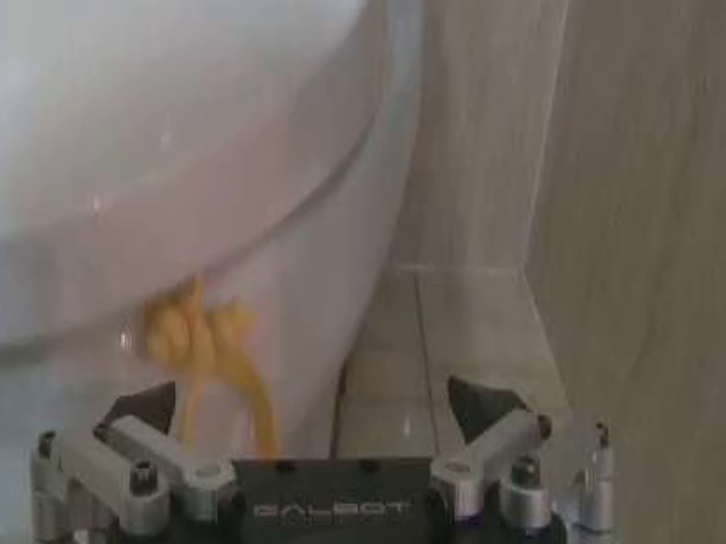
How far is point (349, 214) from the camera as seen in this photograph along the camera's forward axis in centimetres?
30.1

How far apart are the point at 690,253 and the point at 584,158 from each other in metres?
0.25

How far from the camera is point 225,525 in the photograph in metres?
0.12

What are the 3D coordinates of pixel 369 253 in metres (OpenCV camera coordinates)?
(0.002, -0.009, 0.333)

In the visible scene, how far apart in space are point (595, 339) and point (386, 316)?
293mm

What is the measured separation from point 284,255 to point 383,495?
128mm

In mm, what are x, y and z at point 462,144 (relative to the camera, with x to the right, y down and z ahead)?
(152, -151, 912)

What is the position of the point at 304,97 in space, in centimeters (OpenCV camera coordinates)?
(-2.5, -5.5, 23.6)

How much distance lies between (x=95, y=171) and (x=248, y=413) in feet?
0.34

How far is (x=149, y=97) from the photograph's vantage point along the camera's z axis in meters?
0.22

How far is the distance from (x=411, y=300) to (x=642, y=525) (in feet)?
1.28

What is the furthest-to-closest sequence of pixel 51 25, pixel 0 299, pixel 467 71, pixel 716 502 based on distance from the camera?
pixel 467 71
pixel 716 502
pixel 51 25
pixel 0 299

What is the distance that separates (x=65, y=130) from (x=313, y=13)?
0.404ft

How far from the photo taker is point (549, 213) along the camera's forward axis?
917 millimetres

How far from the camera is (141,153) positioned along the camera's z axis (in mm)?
197

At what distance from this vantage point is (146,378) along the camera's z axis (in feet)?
0.68

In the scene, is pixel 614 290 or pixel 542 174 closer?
pixel 614 290

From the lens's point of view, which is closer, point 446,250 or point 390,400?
point 390,400

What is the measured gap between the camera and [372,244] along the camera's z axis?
0.34m

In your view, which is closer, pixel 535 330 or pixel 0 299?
pixel 0 299

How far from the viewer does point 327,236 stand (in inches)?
10.97

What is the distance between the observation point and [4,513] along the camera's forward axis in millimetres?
199

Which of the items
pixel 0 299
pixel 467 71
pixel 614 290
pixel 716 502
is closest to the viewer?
pixel 0 299
